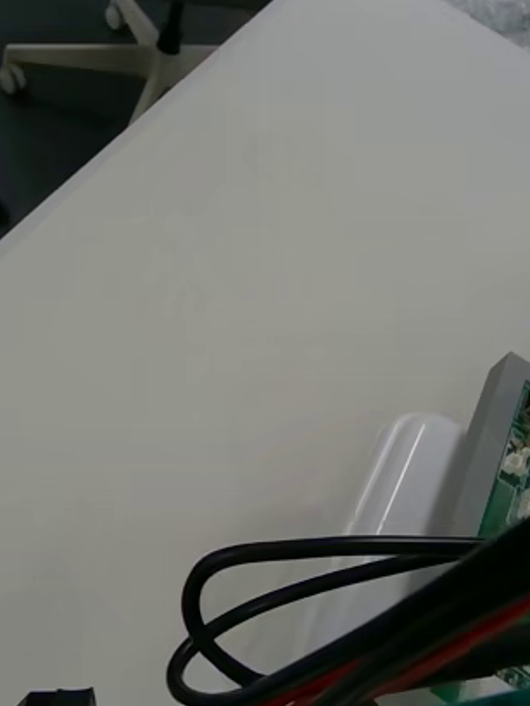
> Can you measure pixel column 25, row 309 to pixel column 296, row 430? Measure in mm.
176 mm
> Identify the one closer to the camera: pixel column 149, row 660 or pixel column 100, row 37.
pixel column 149, row 660
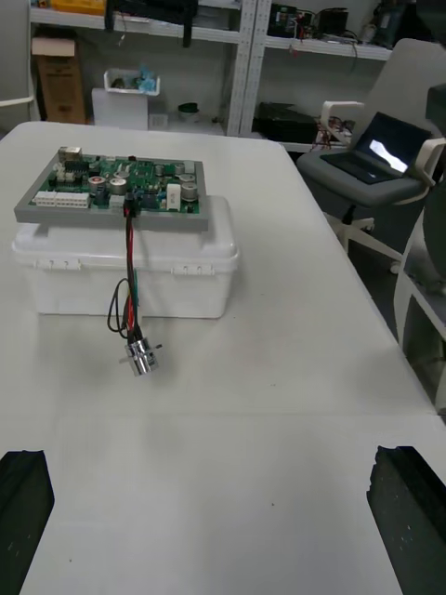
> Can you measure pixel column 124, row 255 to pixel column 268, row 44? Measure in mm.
2604 mm
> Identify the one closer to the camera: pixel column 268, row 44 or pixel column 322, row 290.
pixel column 322, row 290
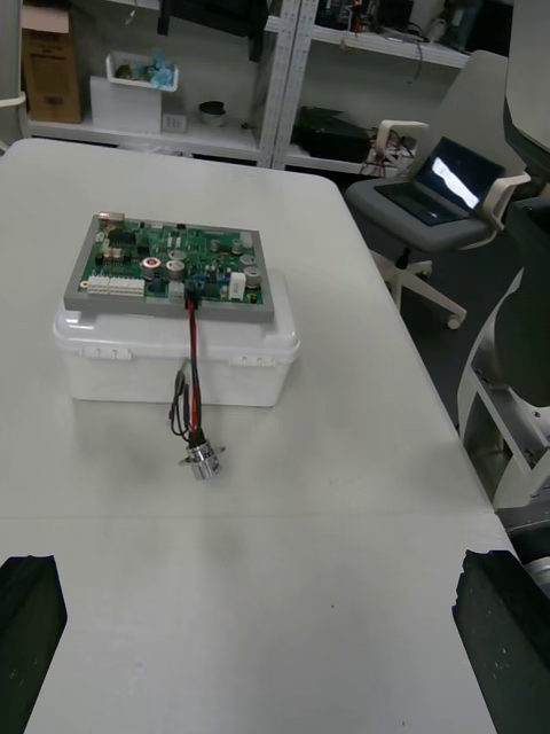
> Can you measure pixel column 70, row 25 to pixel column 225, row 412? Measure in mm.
2594 mm
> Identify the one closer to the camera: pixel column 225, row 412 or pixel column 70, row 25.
pixel column 225, row 412
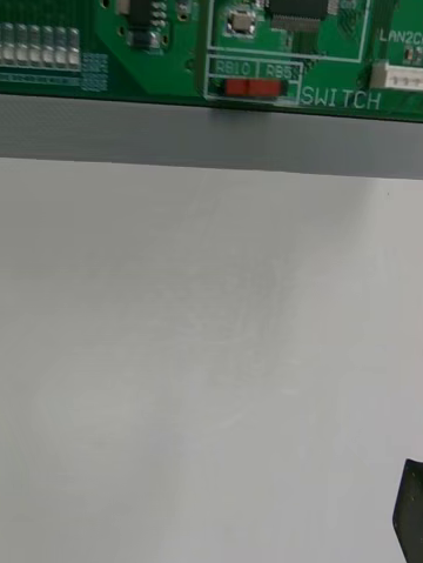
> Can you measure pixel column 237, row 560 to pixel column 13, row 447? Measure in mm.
159 mm
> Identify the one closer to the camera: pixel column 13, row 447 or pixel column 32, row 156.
pixel column 32, row 156
